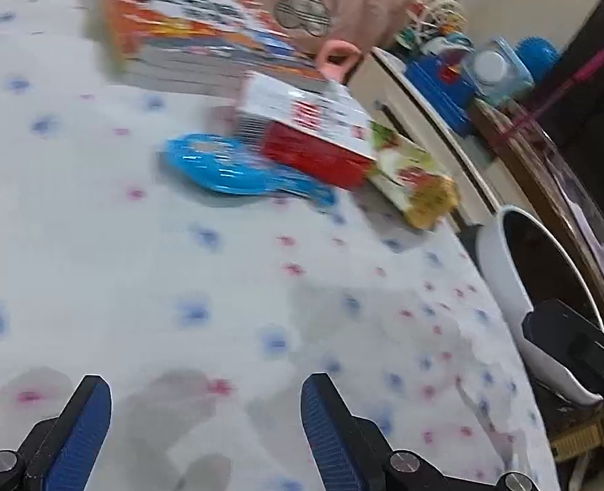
What's the range from the camera to the blue wrapper? In centimetres, please. A rough figure will do.
Answer: 21 centimetres
Range to the round bin? In centimetres, please. A rough figure will do.
Answer: 29 centimetres
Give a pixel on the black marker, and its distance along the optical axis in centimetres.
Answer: Not in view
How far away from the viewer does pixel column 481, row 413 sit? In centimetres, please. A rough figure will do.
Answer: 22 centimetres
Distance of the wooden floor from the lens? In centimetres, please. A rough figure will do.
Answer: Not found
Where in the image can you see the red box?
Answer: column 315, row 132
I'm wondering how far pixel column 525, row 293 is from pixel column 9, row 110. In centimetres, please. A rough figure will do.
Answer: 35 centimetres
